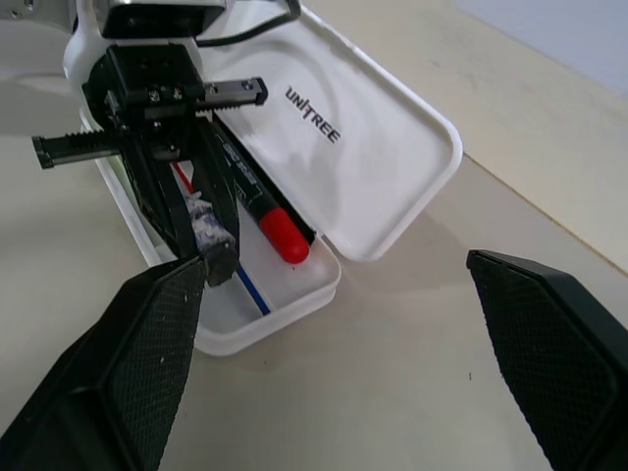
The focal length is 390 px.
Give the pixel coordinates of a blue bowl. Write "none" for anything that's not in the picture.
none
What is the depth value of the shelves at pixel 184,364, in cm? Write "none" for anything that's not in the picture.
none
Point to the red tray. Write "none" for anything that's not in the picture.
none
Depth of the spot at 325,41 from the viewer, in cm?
around 22.9 cm
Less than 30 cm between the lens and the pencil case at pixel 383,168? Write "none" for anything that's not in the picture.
yes
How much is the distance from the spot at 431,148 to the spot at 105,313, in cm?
around 16.0 cm
